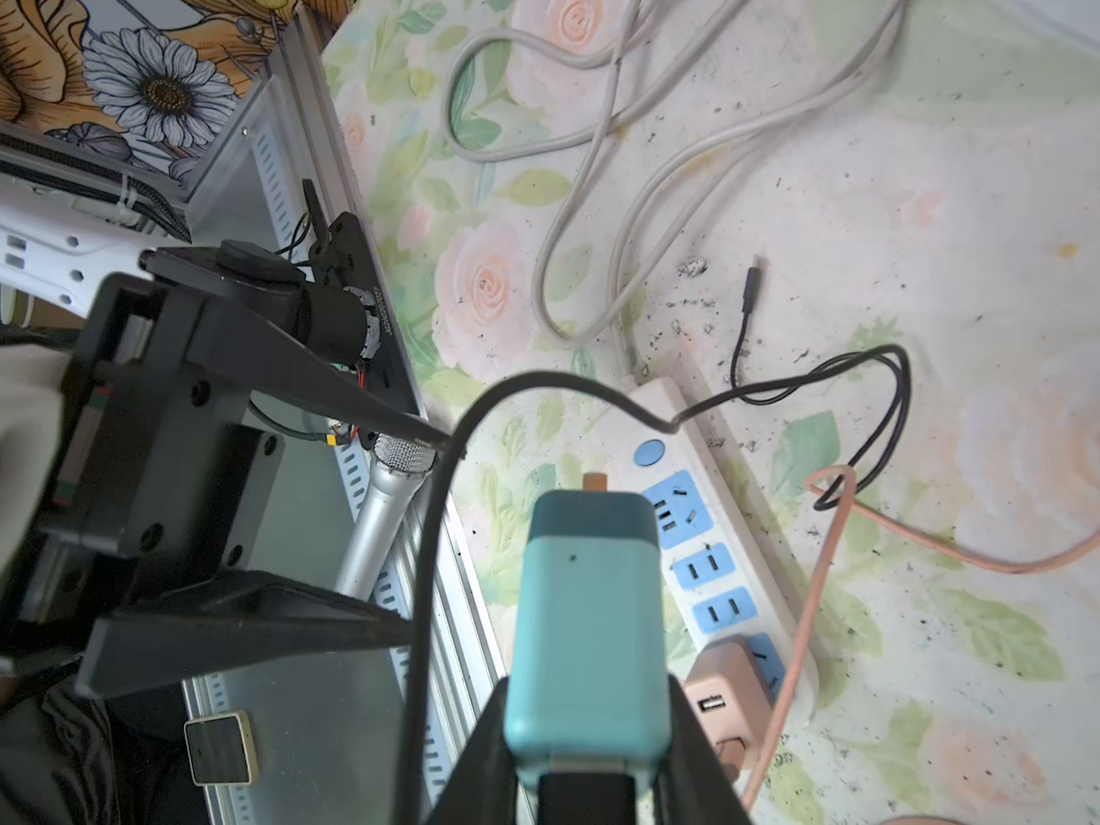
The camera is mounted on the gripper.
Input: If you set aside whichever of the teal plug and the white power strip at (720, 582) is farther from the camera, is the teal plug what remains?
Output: yes
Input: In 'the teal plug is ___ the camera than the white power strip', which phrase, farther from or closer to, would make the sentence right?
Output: closer to
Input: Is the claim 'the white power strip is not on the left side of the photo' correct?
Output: yes
